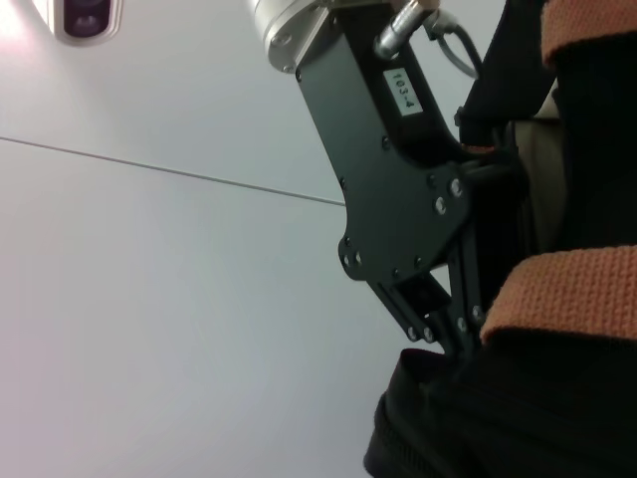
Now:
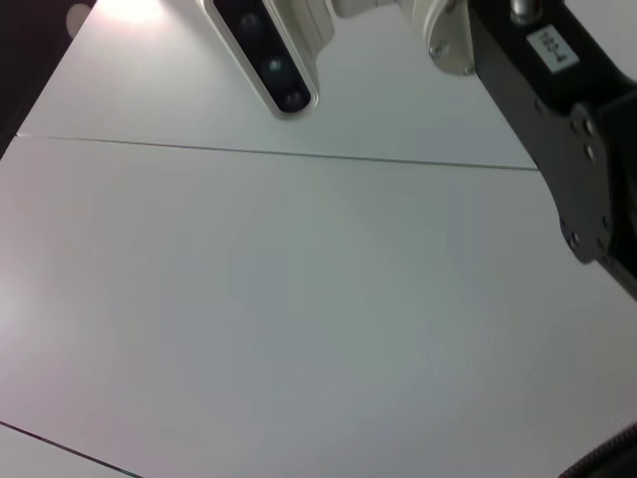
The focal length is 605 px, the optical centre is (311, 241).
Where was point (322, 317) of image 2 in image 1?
[121, 327]
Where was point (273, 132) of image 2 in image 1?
[92, 125]
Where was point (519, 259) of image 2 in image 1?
[324, 281]
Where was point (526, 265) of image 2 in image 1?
[330, 287]
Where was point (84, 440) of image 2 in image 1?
out of view
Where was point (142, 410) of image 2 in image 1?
out of view
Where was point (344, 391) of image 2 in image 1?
[134, 408]
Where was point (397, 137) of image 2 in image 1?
[223, 148]
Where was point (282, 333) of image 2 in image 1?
[73, 342]
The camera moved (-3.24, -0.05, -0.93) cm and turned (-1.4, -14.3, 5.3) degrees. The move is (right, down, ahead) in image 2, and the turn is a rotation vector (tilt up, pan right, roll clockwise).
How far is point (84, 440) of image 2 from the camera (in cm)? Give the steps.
Match in image 1: out of view, so can't triangulate
Estimated depth ≈ 59.9 cm
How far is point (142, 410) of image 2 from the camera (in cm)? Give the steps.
Match in image 1: out of view, so can't triangulate
Estimated depth ≈ 59.2 cm
